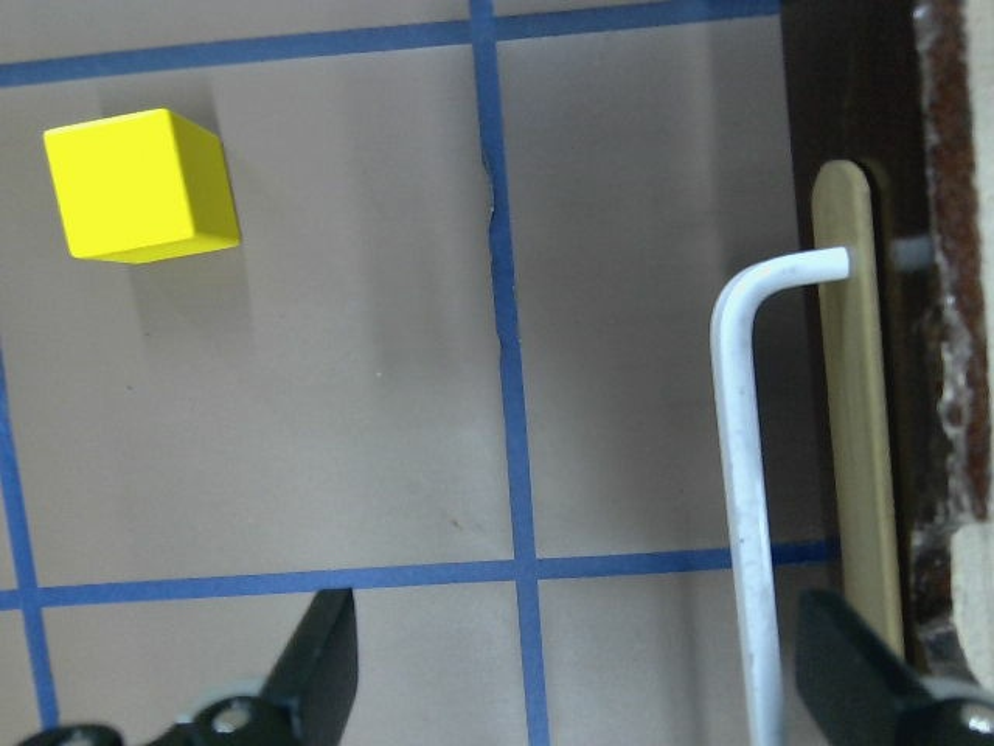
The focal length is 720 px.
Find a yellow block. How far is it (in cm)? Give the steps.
Location: (143, 193)
Edge pixels: (60, 204), (226, 171)
Span in the image = sqrt((226 - 60)^2 + (204 - 171)^2) = 169 px
True span ≈ 6.5 cm
Distance = focal length * true span / span in the image = 720 * 6.5 / 169 = 27.7 cm
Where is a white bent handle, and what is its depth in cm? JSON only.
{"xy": [827, 264], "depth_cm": 16.5}
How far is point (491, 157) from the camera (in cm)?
31.3
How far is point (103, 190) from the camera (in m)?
0.271
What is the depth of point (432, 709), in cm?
34.0
